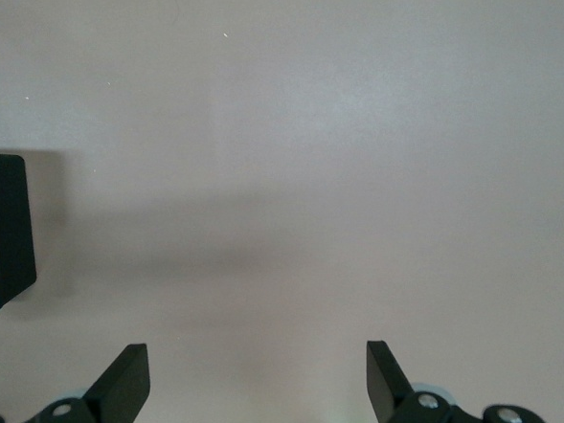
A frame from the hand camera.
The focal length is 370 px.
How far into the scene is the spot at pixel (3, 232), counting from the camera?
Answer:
54.7 cm
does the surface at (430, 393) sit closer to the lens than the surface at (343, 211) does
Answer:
yes
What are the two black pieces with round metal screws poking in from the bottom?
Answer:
The gripper's fingers.
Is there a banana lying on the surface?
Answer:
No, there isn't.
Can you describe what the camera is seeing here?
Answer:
The view is mostly a plain, pale grey surface with soft shadows and a few tiny specks. Two black gripper fingers reach in from the bottom, and part of a dark object with straight sides shows at the left edge.
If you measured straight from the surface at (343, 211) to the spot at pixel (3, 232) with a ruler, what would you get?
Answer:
51.9 cm
